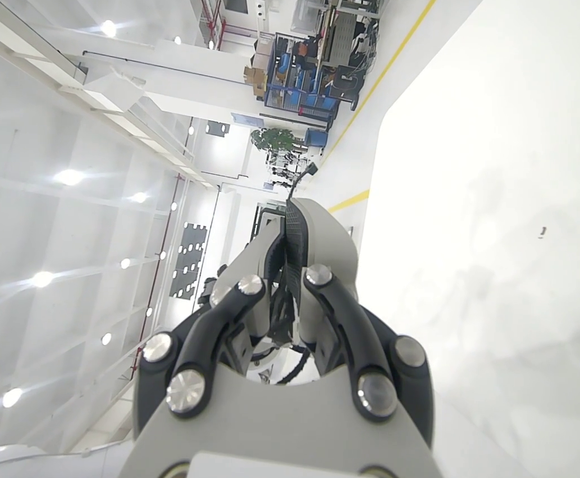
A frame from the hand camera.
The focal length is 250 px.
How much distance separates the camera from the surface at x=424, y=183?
0.45m

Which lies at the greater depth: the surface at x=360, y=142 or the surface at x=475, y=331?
the surface at x=360, y=142

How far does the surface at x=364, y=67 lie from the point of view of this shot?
3.21m

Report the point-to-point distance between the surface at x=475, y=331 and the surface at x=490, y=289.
0.05m

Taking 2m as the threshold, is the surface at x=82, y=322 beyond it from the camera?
yep

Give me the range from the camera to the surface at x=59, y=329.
4.85m

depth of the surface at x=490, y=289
0.29m

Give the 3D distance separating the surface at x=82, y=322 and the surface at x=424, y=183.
6.90m

